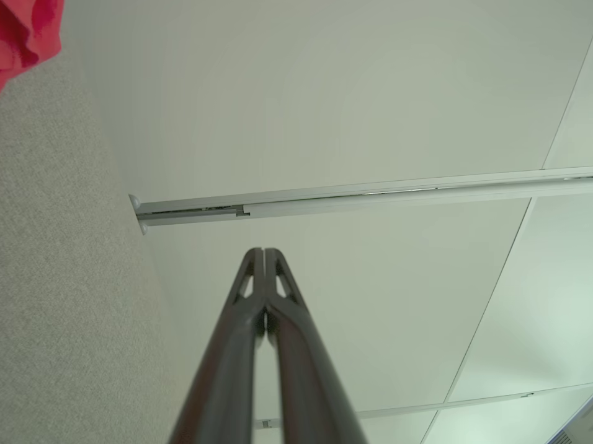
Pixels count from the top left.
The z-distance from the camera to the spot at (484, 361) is 1.228 m.
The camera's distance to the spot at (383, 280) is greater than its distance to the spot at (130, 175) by 0.268 m.
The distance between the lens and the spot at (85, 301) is 0.232 m.
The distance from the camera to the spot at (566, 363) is 1.341 m.
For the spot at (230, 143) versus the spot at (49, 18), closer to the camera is the spot at (49, 18).
